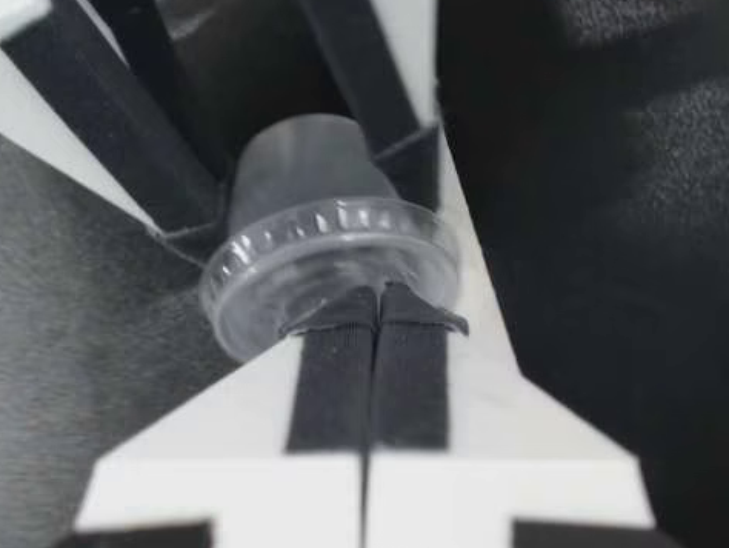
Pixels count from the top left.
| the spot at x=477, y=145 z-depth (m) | 0.191 |
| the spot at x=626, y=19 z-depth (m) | 0.187 |
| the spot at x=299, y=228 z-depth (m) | 0.142 |
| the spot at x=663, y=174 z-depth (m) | 0.180 |
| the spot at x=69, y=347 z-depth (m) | 0.210 |
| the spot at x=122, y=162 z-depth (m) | 0.140 |
